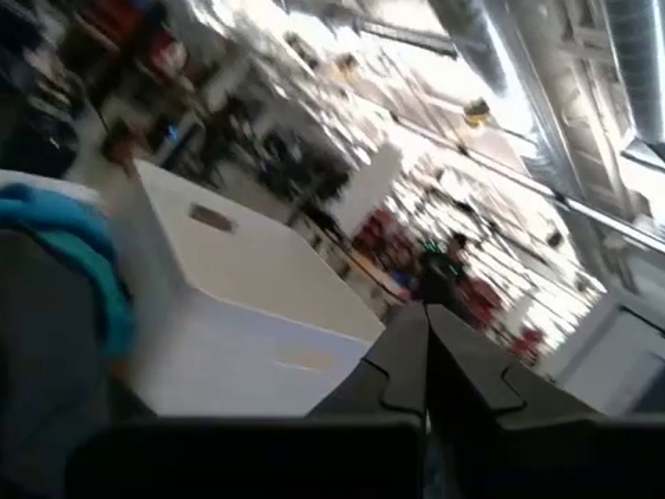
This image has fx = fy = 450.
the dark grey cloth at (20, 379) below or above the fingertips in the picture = below
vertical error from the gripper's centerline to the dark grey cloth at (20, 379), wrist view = down by 12.9 centimeters
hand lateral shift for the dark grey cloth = left by 25.0 centimeters
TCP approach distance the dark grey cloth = 14.8 centimeters
